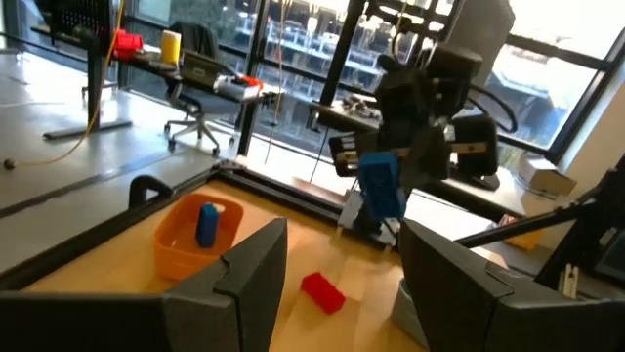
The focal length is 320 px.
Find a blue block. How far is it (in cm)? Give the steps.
Position in the image: (209, 214)
Opposite edges: (204, 247), (210, 204)
Size in the image = √((210 - 204)² + (247 - 204)²) = 43 px
Actual size ≈ 7.1 cm
Depth = focal length · actual size / size in the image = 320 · 7.1 / 43 = 52.8 cm
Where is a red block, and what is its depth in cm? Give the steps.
Position in the image: (322, 291)
Opposite edges: (307, 276), (339, 309)
Size in the image = √((339 - 307)² + (309 - 276)²) = 46 px
Actual size ≈ 6.8 cm
Depth = focal length · actual size / size in the image = 320 · 6.8 / 46 = 47.3 cm
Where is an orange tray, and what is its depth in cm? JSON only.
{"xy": [181, 258], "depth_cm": 41.2}
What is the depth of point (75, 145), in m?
2.506
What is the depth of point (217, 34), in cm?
353.9
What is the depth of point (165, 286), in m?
0.421
